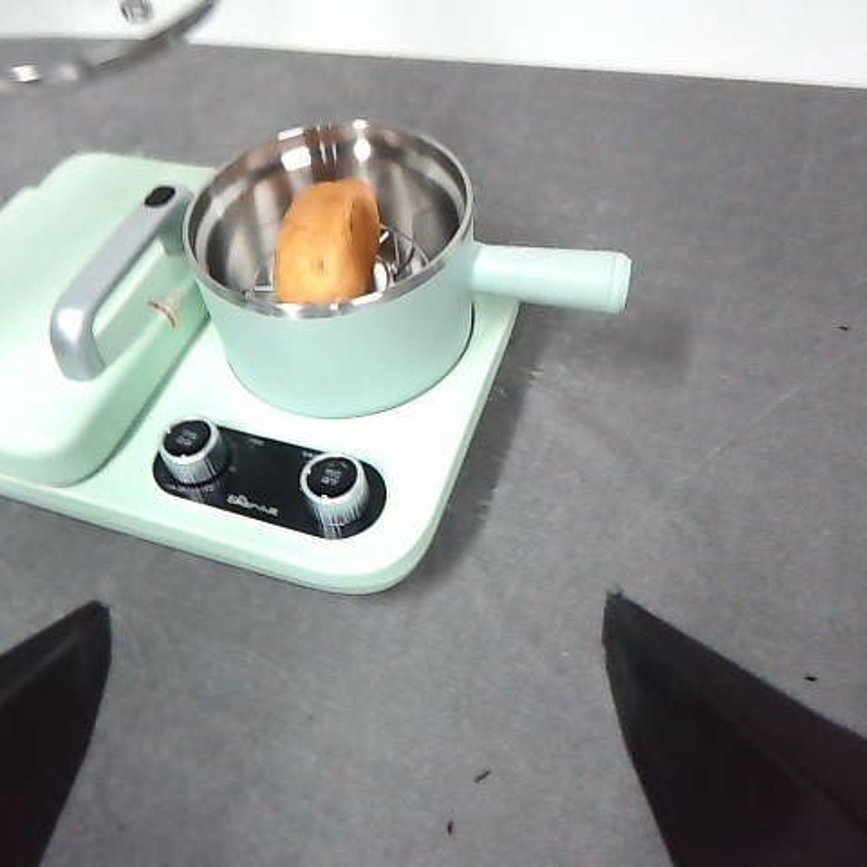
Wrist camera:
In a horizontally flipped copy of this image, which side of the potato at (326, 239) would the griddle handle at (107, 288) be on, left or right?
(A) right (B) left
(A) right
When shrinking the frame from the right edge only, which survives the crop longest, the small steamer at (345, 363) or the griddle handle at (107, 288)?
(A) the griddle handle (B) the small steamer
(A) the griddle handle
